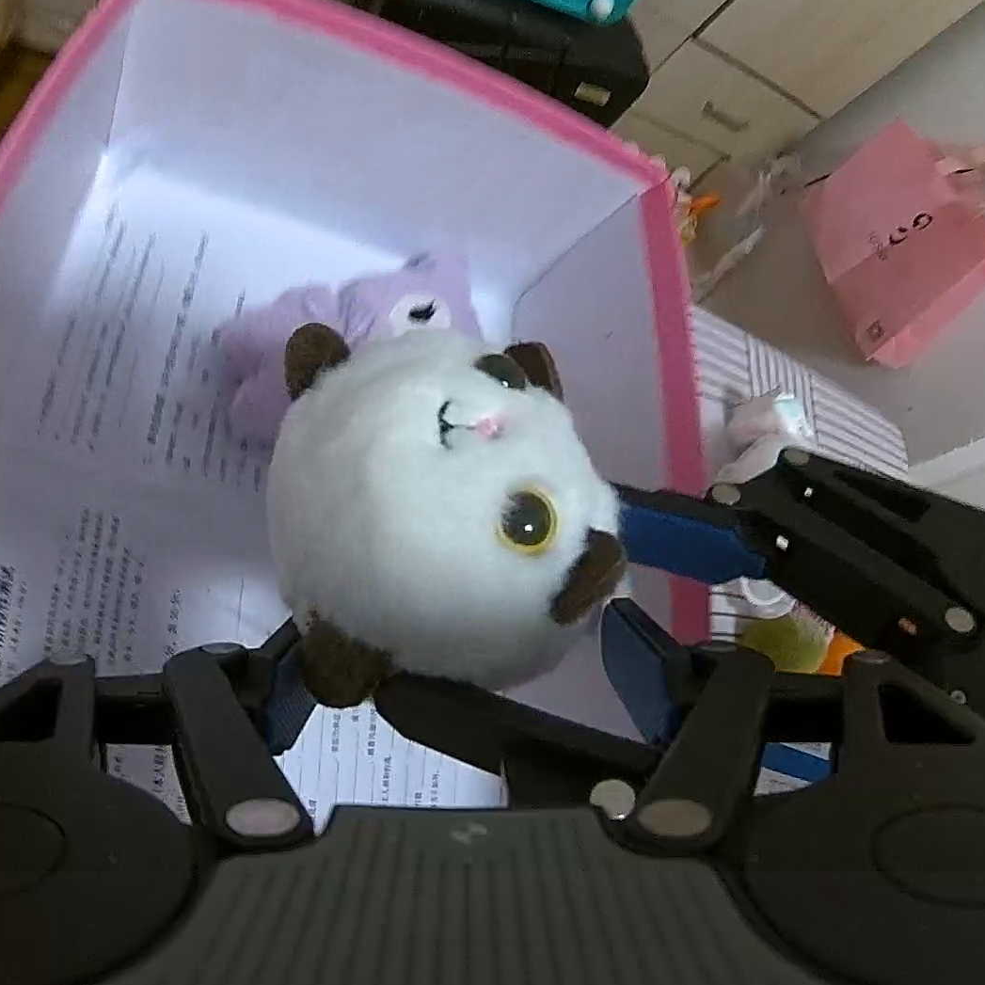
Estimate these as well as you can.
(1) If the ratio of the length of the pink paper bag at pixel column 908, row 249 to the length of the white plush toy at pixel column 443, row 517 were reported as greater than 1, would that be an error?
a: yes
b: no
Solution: b
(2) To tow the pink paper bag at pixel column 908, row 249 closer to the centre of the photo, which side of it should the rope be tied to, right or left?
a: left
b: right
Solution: a
